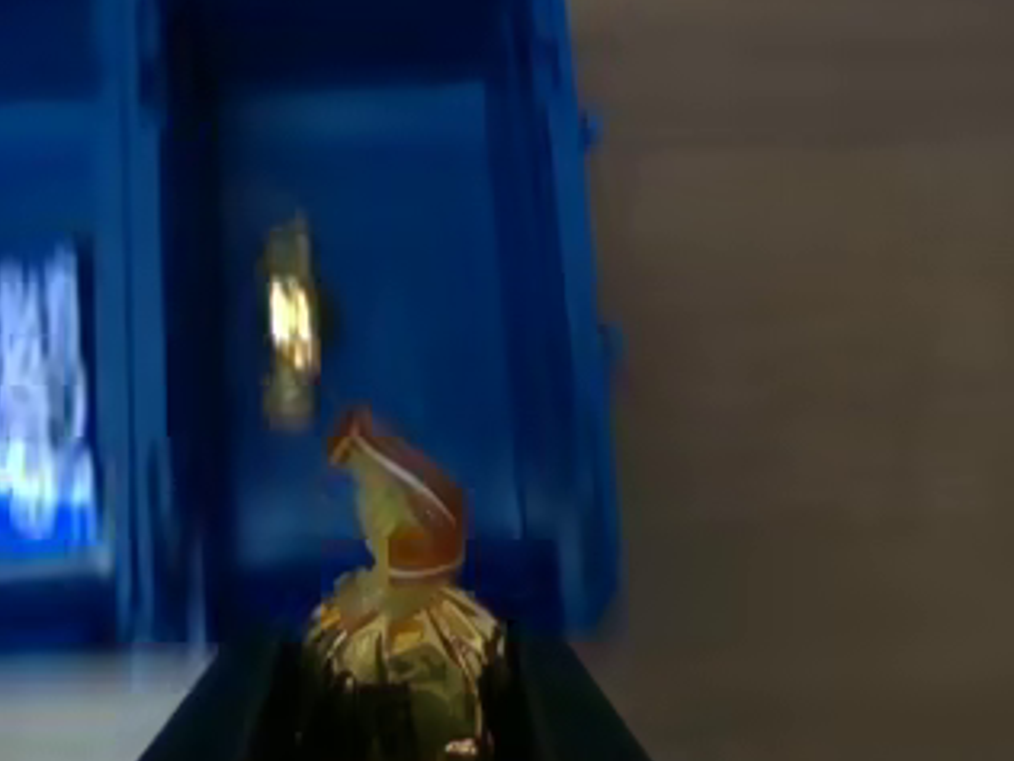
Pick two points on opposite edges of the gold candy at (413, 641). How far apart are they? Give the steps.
Physical span ≈ 1.6 cm
Endpoints: (309, 634), (501, 647)
Apparent span = √((501 − 309)² + (647 − 634)²) = 192 px
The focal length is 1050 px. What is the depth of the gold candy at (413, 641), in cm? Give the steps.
Distance from the camera = focal length × physical span ÷ apparent span = 1050 × 1.6 ÷ 192 = 8.8 cm
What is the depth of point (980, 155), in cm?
32.7
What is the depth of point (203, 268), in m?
0.281
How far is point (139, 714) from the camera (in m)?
0.277
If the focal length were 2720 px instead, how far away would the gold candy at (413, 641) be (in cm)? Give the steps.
Distance from the camera = focal length × physical span ÷ apparent span = 2720 × 1.6 ÷ 192 = 22.7 cm
